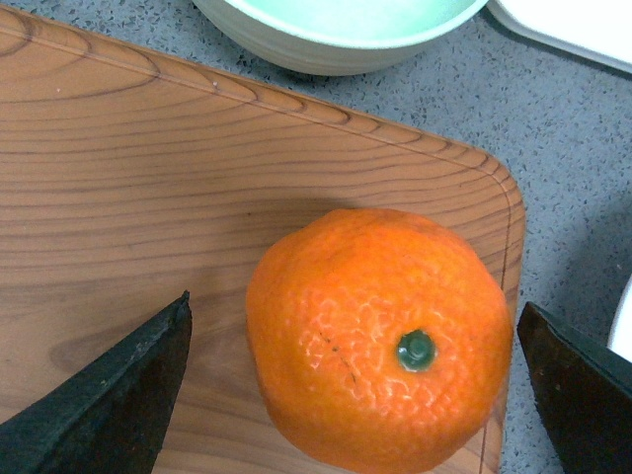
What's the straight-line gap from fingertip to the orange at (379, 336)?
0.7 inches.
